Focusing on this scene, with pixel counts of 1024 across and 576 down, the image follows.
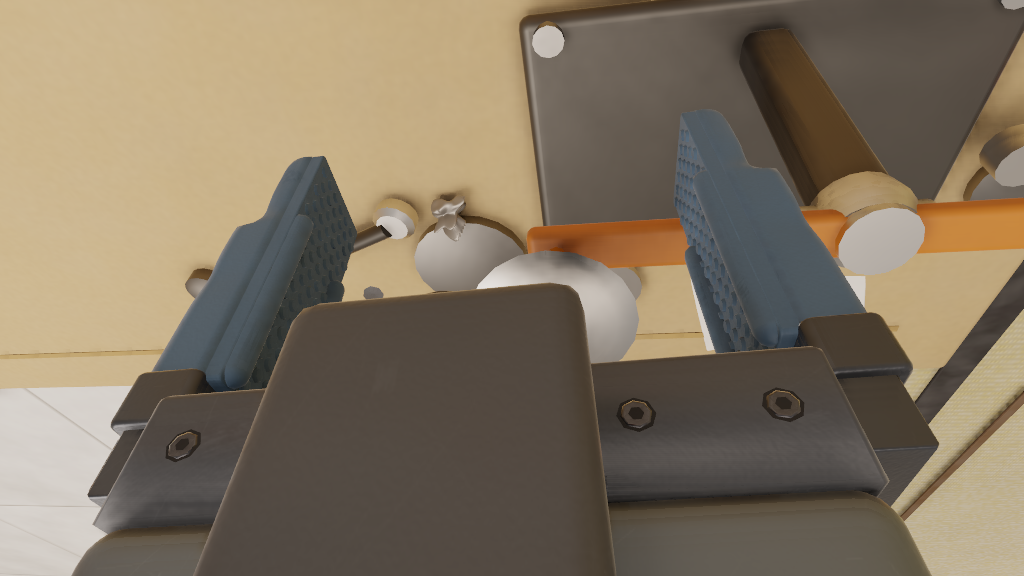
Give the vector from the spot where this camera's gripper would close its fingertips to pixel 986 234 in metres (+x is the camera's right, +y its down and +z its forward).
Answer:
(0.147, 0.015, 0.012)

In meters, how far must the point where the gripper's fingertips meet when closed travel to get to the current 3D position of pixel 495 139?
0.189

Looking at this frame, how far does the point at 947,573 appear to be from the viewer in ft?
3.155

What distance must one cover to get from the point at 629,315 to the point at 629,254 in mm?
38

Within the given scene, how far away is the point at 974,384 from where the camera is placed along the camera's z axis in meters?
0.556

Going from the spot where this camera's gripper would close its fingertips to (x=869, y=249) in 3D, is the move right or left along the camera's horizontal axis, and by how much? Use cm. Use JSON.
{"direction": "right", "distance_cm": 11.3}

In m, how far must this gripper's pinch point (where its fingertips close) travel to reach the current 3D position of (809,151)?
0.117

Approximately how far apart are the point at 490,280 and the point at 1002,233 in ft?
0.514

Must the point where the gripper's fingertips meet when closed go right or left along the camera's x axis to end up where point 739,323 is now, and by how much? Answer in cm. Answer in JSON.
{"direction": "right", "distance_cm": 4.7}

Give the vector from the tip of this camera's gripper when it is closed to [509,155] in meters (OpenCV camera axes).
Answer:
(0.001, -0.052, 0.187)

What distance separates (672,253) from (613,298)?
1.78 inches

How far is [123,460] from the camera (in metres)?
0.087

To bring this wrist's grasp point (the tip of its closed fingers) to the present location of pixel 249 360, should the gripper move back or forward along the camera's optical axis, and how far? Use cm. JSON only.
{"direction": "back", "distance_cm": 5.4}

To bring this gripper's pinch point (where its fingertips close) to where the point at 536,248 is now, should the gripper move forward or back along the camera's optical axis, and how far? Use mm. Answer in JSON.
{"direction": "forward", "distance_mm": 30}

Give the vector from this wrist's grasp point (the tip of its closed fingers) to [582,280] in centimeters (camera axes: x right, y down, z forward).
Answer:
(2.1, 2.9, -1.1)

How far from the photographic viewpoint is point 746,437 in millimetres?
65

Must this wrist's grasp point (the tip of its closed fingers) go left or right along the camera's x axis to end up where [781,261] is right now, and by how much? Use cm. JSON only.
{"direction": "right", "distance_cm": 5.0}

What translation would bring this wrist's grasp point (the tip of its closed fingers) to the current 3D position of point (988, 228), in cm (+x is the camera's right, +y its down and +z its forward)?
(14.7, 1.3, 1.1)

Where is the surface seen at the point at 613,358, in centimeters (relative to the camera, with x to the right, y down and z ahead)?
(3.0, 2.1, 16.0)

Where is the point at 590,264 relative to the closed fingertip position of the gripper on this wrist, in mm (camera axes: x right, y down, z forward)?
(23, 25, -12)
